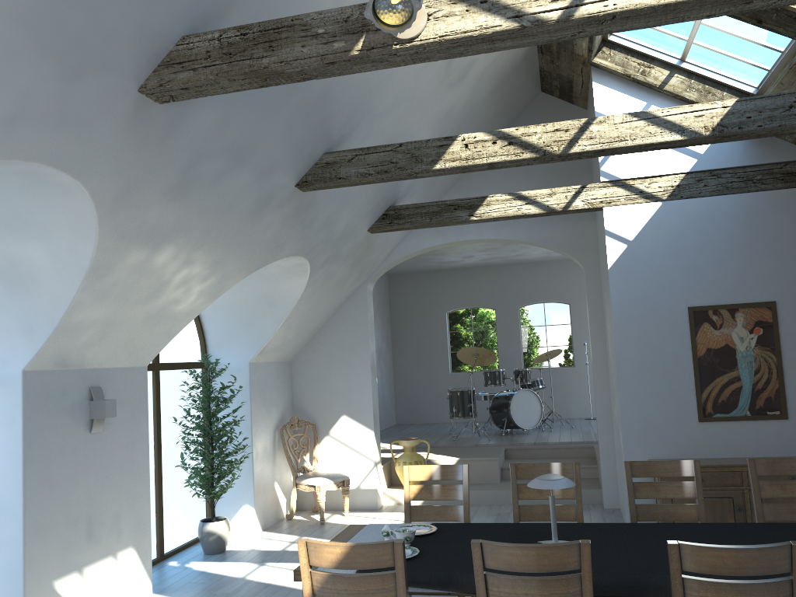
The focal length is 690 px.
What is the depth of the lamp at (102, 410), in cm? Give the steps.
Opposite edges: (98, 386), (100, 432)
Real size ≈ 32.7 cm
Size in the image = √((100 − 98)² + (432 − 386)²) = 46 px
Distance from the camera = focal length × real size / size in the image = 690 × 32.7 / 46 = 490.5 cm
